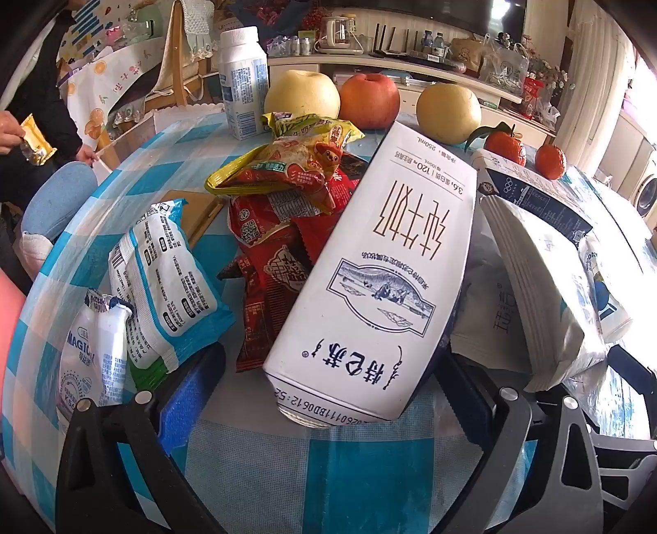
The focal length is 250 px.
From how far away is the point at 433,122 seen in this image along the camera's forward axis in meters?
0.234

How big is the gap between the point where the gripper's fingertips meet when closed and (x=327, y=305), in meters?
0.057

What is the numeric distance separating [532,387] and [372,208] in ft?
0.320

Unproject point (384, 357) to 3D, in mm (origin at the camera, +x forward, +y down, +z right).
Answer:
(79, 28, 18)

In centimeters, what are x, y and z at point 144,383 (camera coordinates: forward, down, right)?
(9.5, 5.7, -9.6)

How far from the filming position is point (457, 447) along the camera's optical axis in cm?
8.5

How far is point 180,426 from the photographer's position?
0.061m

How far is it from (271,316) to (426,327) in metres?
0.061

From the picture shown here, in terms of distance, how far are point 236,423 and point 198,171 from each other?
22.4cm

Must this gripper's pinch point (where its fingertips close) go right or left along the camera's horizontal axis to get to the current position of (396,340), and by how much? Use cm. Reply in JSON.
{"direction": "right", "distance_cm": 2.2}

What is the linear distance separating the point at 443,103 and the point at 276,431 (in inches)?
12.57

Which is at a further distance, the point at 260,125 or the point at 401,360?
the point at 260,125

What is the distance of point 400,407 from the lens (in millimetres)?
79

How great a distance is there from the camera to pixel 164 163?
0.756 feet

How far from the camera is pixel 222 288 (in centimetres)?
13.4

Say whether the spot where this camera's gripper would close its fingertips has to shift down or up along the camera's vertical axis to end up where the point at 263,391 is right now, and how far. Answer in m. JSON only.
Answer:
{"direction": "down", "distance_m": 0.019}

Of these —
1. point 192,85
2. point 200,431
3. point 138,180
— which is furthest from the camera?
point 192,85

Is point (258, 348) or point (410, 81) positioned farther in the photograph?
point (410, 81)

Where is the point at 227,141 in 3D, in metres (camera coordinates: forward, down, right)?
(0.252, -0.154, -0.121)

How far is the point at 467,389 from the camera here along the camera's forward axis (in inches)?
2.86

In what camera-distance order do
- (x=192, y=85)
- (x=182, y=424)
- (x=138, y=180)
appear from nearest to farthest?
(x=182, y=424) < (x=138, y=180) < (x=192, y=85)

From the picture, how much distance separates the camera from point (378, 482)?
0.256ft

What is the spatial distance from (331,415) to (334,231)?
0.208 feet

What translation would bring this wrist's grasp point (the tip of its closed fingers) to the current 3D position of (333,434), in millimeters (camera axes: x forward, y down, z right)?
(-39, 35, 1)

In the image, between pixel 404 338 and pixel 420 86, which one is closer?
pixel 404 338

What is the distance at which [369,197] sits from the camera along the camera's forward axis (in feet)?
0.304

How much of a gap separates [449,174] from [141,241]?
6.43 inches
